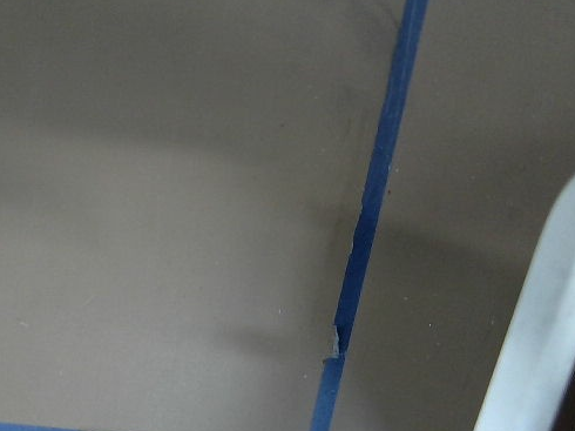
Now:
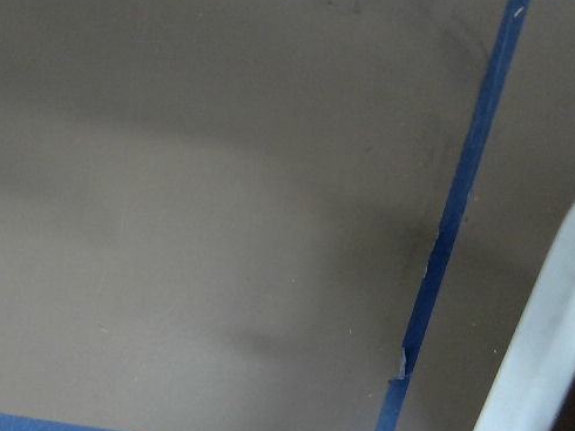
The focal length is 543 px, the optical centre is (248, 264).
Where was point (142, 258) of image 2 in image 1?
[57, 248]
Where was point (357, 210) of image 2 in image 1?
[276, 188]
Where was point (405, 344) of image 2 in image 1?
[337, 322]
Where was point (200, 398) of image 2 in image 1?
[129, 389]
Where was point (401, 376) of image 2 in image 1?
[336, 355]
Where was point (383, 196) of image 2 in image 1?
[301, 173]
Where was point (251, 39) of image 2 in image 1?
[151, 17]
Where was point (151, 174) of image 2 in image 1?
[59, 161]
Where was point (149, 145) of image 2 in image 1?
[54, 131]
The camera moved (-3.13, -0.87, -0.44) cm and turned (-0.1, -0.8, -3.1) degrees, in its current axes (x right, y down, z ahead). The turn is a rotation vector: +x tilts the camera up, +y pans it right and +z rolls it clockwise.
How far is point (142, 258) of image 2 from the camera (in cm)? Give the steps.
In image 1: (57, 248)
Lens distortion: small
Corrected for the turn = (57, 248) rotated by (0.1, 0.8, 3.1) degrees = (67, 237)
Shift in x = 67 - 142 = -75 px
Pixels from centre = 67 - 248 = -181 px
Depth = (focal length · move right - pixels from centre · move ahead) / shift = (543 · (-3.13) - (-181) · (-0.44)) / (-75) = (-1699.59 - 79.64) / (-75) = -1779.23 / (-75) = 23.7 cm
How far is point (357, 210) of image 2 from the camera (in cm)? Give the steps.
In image 1: (276, 188)
Lens distortion: small
Corrected for the turn = (276, 188) rotated by (0.1, 0.8, 3.1) degrees = (288, 189)
Shift in x = 288 - 357 = -69 px
Pixels from centre = 288 - 248 = 40 px
Depth = (focal length · move right - pixels from centre · move ahead) / shift = (543 · (-3.13) - 40 · (-0.44)) / (-69) = (-1699.59 - (-17.6)) / (-69) = -1681.99 / (-69) = 24.4 cm
